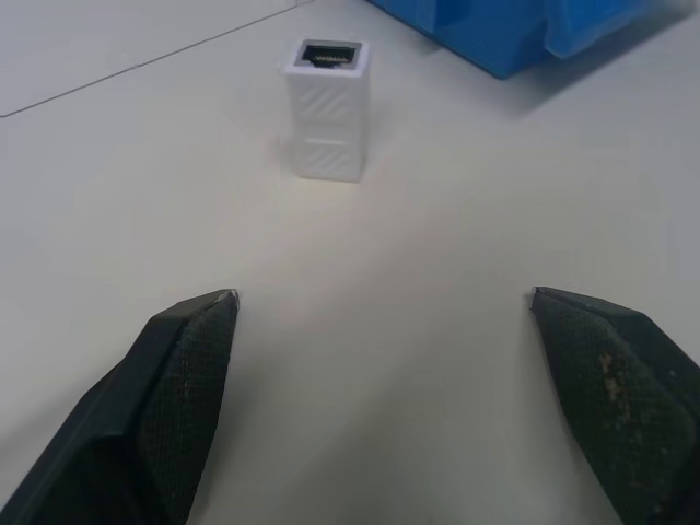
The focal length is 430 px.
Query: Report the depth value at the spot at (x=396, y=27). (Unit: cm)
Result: 18.1 centimetres
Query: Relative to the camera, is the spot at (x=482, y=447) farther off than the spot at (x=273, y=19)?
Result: no
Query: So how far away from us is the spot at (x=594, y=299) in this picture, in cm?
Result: 8.7 centimetres
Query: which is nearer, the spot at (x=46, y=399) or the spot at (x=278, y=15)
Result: the spot at (x=46, y=399)
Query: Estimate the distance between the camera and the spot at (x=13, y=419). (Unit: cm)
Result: 8.5 centimetres
